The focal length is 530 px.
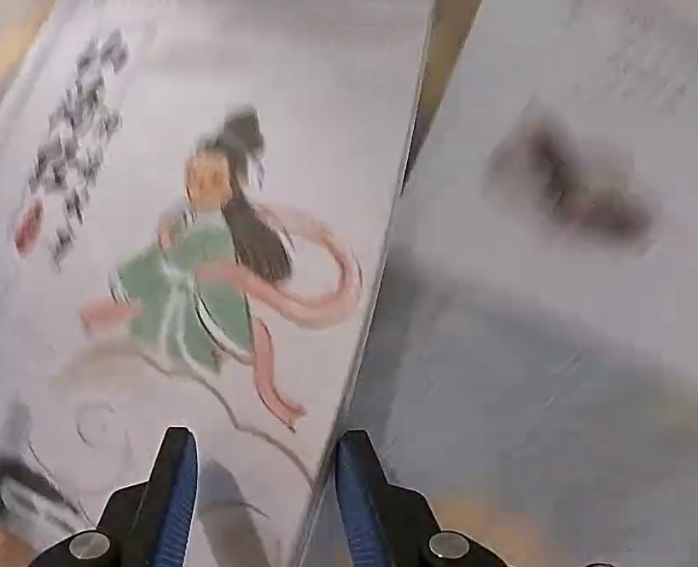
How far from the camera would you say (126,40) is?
185 millimetres

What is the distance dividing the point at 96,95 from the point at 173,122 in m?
0.045

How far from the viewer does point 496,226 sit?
5.19 inches

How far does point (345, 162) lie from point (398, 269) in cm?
3.5

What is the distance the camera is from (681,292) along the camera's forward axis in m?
0.116

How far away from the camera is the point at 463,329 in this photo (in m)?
0.128

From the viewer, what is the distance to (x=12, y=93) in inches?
7.82

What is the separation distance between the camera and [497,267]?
130 mm

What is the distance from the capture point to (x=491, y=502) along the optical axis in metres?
0.115

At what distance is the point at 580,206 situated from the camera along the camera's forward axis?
12.8 cm

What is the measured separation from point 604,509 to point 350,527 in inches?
2.49

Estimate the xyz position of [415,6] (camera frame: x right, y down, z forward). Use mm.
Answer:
(25, -92, 159)

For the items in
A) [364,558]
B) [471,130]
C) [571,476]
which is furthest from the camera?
[471,130]

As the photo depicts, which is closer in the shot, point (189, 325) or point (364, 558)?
point (364, 558)

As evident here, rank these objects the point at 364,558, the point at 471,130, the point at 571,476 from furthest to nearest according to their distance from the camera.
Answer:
the point at 471,130 → the point at 571,476 → the point at 364,558

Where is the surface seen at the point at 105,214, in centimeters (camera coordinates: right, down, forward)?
(-7.9, -2.4, 16.0)

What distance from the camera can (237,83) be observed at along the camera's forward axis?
16.3cm

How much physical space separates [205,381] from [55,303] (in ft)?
0.207

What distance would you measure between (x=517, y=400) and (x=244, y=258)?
0.081 meters

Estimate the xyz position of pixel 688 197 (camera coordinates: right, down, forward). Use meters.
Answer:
(0.094, -0.024, 0.121)

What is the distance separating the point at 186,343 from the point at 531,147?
10.9cm

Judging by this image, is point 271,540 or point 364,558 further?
point 271,540
